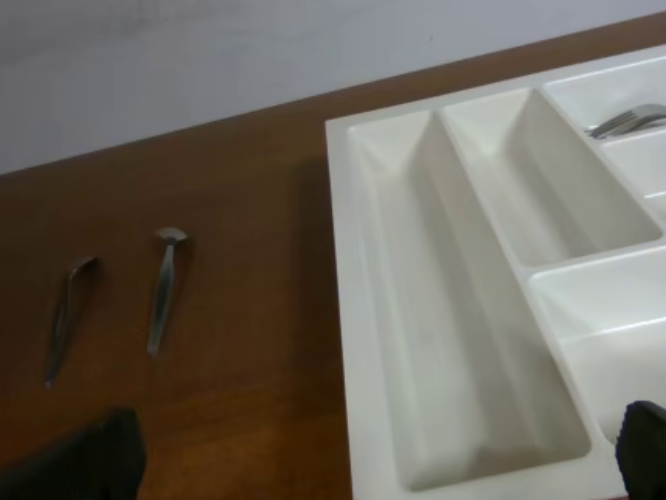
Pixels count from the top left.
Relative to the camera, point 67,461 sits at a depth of 0.08 m.
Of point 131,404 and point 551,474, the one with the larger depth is point 131,404.
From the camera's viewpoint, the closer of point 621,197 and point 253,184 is point 621,197.
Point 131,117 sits 0.63 m from the camera.
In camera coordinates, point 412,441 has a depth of 0.25 m.
